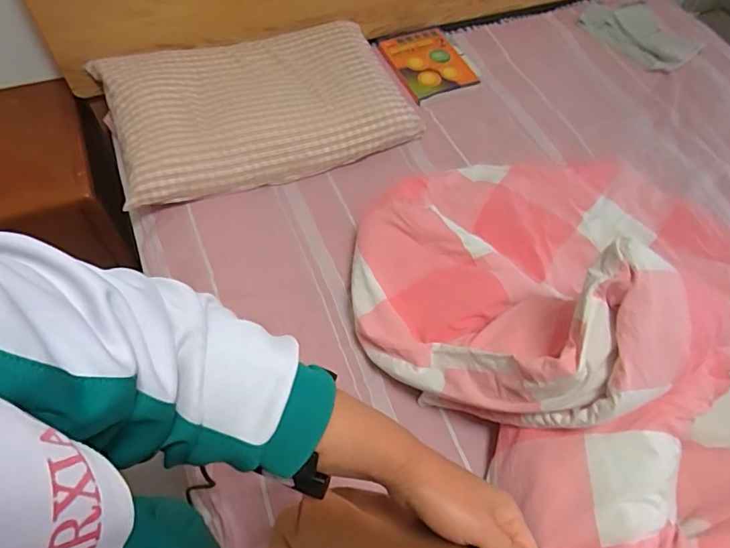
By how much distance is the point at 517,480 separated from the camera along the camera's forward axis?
0.72 m

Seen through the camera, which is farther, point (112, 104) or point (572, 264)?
point (112, 104)

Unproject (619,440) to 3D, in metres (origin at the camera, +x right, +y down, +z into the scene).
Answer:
(0.343, 0.224, 0.668)

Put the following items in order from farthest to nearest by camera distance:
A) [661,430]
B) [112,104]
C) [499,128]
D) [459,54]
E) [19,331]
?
[459,54] → [499,128] → [112,104] → [661,430] → [19,331]

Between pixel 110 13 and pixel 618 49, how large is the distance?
4.421 feet

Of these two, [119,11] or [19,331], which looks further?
[119,11]

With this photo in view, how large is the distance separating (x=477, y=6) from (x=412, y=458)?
58.46 inches

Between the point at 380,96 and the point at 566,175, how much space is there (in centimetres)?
46.7

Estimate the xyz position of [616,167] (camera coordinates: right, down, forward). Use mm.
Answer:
(584, -246, 1150)

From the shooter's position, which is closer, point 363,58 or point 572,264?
point 572,264

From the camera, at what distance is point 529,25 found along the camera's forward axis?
1.50 metres

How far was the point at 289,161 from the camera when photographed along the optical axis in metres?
1.12

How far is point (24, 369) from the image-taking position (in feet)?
0.65

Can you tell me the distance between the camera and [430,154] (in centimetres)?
122.9

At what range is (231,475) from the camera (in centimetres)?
77.5

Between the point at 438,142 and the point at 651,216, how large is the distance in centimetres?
51.2

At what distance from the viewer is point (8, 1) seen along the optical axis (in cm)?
109.6

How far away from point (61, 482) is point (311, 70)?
4.010 feet

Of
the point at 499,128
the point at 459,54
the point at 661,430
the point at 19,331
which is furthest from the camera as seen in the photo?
the point at 459,54

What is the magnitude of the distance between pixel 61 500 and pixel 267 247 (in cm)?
92.3

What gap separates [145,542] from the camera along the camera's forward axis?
226mm

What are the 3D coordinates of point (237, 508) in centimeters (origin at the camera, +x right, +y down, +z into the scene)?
(-19.6, 36.0, 76.0)

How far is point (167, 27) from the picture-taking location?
118.9cm
